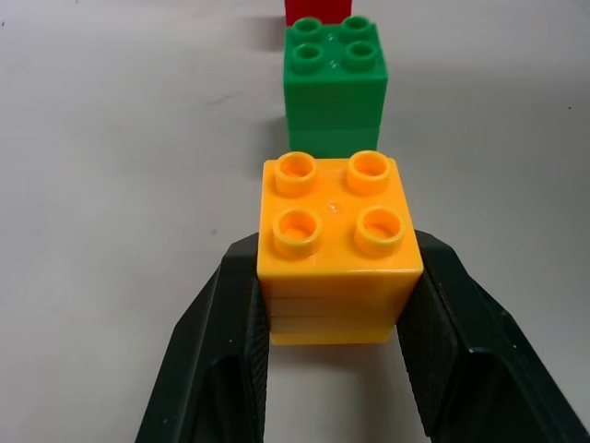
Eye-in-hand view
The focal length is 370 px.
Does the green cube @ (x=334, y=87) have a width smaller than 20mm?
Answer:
no
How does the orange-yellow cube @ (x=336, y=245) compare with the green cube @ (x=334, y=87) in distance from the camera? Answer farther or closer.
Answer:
closer
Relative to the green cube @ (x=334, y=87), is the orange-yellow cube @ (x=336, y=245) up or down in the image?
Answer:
down
